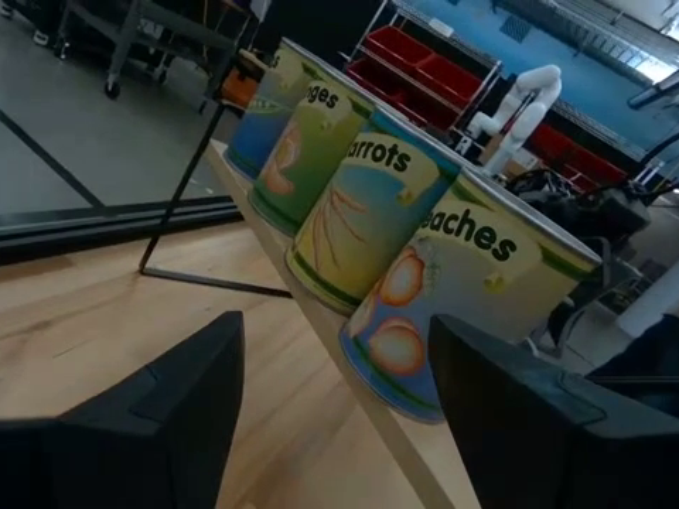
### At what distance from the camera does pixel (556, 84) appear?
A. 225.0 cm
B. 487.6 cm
A

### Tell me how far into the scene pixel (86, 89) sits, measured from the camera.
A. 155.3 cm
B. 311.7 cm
B

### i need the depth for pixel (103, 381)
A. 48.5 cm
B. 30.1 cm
B

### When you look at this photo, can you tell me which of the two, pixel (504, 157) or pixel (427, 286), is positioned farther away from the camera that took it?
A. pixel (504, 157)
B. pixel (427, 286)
A

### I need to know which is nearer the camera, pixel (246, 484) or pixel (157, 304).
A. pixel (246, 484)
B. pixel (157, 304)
A

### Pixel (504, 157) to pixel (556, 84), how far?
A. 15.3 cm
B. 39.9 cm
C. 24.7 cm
B

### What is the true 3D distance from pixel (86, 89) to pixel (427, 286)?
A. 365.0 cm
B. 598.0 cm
A

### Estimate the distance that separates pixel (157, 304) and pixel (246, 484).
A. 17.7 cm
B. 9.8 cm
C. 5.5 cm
A

